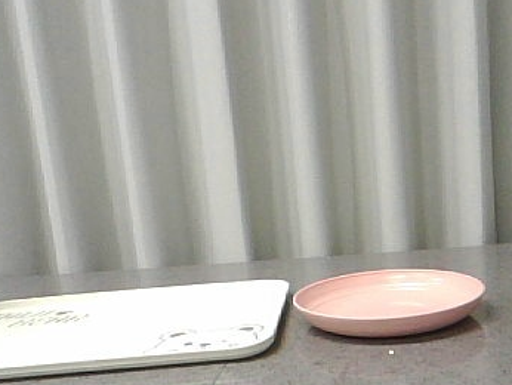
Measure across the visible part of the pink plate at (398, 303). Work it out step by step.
Actual span ≈ 18.8 cm
Opposite edges: (293, 303), (478, 303)
Apparent span = 478 - 293 = 185 px
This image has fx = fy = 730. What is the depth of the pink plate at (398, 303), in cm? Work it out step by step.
Depth = focal length · actual span / apparent span = 730 · 18.8 / 185 = 74.2 cm
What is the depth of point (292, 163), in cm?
110.2
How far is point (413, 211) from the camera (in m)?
1.116
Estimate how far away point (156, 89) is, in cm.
109.6
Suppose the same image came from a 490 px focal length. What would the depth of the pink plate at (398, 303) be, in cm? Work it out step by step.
Depth = focal length · actual span / apparent span = 490 · 18.8 / 185 = 49.8 cm
